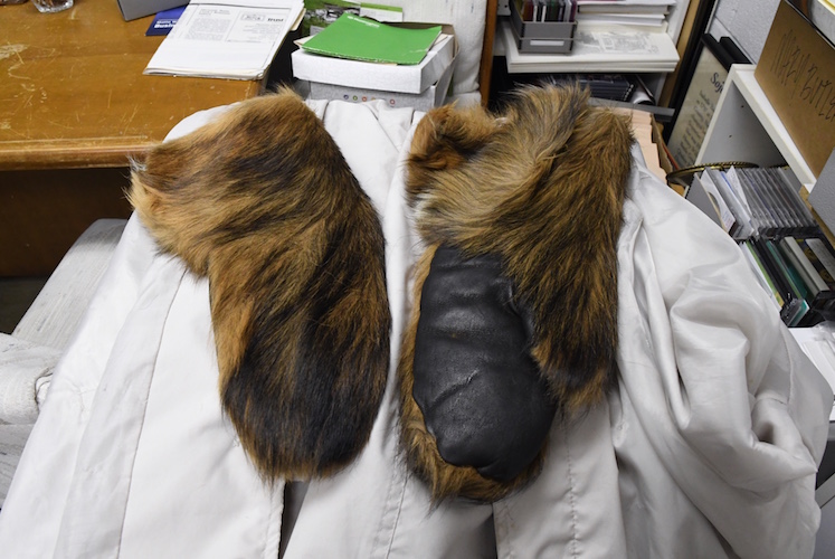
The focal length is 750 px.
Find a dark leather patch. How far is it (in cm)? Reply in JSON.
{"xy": [477, 369], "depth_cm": 52.8}
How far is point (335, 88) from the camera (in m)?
1.11
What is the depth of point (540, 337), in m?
0.54
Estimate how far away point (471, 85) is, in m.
1.27
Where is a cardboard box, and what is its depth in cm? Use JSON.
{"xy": [378, 70], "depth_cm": 106.7}
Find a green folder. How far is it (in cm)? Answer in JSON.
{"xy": [372, 41], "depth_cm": 112.6}
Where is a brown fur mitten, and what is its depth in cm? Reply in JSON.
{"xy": [529, 277], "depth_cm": 55.4}
